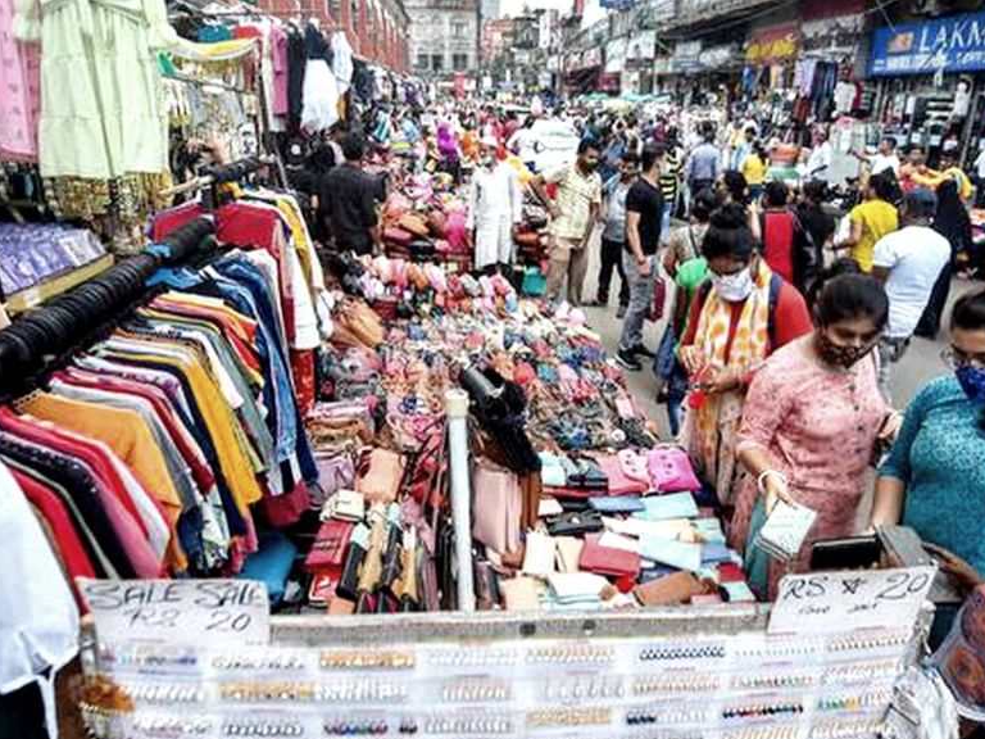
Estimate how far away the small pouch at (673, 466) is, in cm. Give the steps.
Opposite edges: (648, 469), (694, 469)
Real size ≈ 21.4 cm
Size in the image = 694 - 648 = 46 px
Focal length ≈ 700 px
Depth = focal length · real size / size in the image = 700 · 21.4 / 46 = 325.7 cm
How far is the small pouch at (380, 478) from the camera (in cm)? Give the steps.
Opposite edges: (392, 450), (371, 502)
Real size ≈ 25.2 cm
Size in the image = √((392 - 371)² + (502 - 450)²) = 56 px
Depth = focal length · real size / size in the image = 700 · 25.2 / 56 = 315.0 cm
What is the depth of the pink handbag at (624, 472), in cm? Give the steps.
Opposite edges: (597, 463), (648, 463)
Real size ≈ 23.2 cm
Size in the image = 648 - 597 = 51 px
Depth = focal length · real size / size in the image = 700 · 23.2 / 51 = 318.4 cm
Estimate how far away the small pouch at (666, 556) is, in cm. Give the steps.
Opposite edges: (638, 548), (701, 558)
Real size ≈ 24.5 cm
Size in the image = √((701 - 638)² + (558 - 548)²) = 64 px
Depth = focal length · real size / size in the image = 700 · 24.5 / 64 = 268.0 cm
